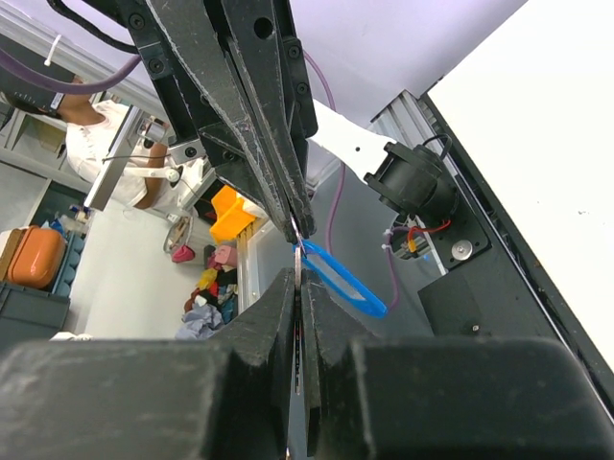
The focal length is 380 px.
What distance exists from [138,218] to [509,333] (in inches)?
109.25

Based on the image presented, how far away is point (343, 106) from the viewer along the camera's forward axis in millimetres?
768

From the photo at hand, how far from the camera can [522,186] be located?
1.608ft

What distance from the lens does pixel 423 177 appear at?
0.472 metres

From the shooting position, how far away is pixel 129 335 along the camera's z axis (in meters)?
2.225

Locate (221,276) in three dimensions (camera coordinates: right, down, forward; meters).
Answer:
(-0.580, 0.331, 2.615)

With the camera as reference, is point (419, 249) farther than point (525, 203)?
Yes

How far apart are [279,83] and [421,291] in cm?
46.4

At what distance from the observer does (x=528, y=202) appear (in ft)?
1.563

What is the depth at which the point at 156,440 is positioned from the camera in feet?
0.093

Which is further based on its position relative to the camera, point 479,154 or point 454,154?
point 454,154

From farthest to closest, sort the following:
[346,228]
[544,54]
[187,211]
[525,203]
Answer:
[187,211] → [346,228] → [544,54] → [525,203]

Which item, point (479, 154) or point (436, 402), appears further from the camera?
point (479, 154)

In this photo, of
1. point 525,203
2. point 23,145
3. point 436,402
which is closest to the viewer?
point 436,402

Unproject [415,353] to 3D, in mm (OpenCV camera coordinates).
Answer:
(10, 11, 33)

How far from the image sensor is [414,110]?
27.77 inches

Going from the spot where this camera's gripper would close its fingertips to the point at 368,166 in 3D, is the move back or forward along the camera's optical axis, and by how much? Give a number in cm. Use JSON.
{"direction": "forward", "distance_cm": 34.3}

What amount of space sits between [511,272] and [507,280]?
11 millimetres

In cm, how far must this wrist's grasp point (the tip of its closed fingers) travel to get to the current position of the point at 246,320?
6.0

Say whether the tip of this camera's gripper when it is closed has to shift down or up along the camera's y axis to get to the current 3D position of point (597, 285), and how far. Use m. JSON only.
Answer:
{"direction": "down", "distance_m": 0.040}

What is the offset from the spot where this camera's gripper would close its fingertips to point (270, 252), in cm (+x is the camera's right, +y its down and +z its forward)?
(-8.1, 3.8, 75.8)

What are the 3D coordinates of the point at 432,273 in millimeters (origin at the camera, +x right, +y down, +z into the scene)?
(185, 65, 549)

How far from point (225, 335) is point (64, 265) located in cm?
257.9

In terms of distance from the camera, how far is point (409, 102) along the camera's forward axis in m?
0.726

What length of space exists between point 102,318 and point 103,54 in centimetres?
196.7

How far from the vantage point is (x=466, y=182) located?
1.840ft

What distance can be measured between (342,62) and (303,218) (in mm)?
639
